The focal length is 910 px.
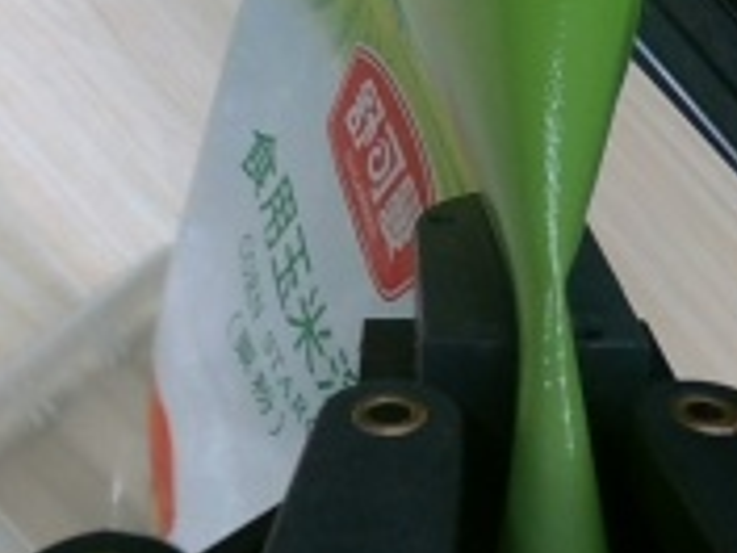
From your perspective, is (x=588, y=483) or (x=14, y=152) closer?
(x=588, y=483)

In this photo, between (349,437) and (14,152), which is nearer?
(349,437)

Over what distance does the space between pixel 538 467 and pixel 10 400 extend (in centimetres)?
22.3

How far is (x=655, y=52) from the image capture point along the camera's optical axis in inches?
47.86

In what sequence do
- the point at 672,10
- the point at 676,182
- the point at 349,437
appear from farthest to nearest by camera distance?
the point at 672,10 → the point at 676,182 → the point at 349,437

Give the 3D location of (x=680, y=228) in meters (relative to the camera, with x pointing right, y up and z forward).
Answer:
(0.126, 0.020, 0.360)

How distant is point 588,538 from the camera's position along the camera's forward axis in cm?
7.3

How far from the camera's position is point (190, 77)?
0.307 meters

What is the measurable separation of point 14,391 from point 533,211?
22.0cm

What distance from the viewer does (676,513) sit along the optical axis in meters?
0.063

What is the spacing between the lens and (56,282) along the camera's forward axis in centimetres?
27.7

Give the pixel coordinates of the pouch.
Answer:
[408,131]

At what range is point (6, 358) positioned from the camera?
26.8 cm

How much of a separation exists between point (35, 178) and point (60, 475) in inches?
3.51

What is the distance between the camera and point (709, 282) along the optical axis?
0.359 metres

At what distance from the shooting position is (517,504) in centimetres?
7.7

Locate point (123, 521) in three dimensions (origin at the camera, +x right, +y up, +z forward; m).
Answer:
(-0.069, -0.069, 0.268)

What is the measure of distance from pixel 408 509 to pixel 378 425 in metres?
0.012
